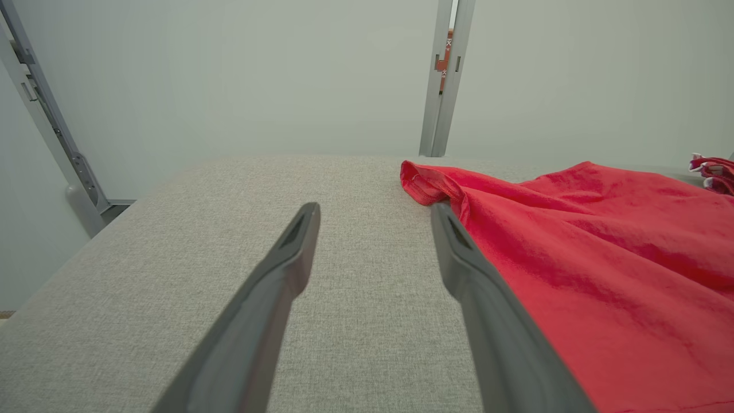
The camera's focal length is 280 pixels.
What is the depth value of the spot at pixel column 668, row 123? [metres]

0.759 m

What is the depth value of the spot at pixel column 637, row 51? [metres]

0.657 m

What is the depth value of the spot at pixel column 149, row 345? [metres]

0.193 m

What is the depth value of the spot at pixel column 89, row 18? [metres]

0.596 m

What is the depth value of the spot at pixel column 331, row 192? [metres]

0.360 m

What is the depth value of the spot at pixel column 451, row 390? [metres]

0.177 m

